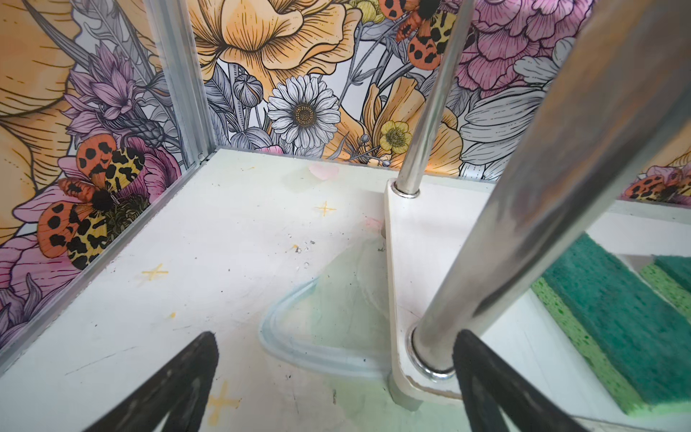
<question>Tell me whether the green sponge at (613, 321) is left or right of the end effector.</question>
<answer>right</answer>
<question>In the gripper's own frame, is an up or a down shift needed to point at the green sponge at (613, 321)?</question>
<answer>down</answer>
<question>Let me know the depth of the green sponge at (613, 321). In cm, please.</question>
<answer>14.3 centimeters</answer>
